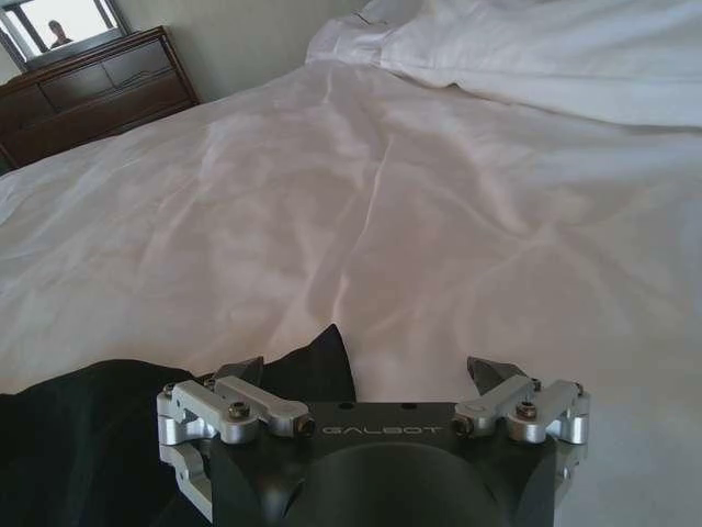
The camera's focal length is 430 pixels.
From where the picture was taken, pixel (125, 192) is about 71.4 cm away.
From the lens, pixel (473, 66) is about 56.7 cm away.
The straight-line distance between pixel (473, 66) and pixel (48, 69) is 269.0 cm.
From where the picture was taken, pixel (629, 277) is about 23.5 cm away.
The z-distance from the camera to pixel (442, 110) is 55.0 cm.
The estimated depth of pixel (419, 40) from the camera is 73.7 cm.
The camera is separated from pixel (167, 206) by 57.7 cm.
The camera depth at pixel (48, 69) is 236.6 cm.
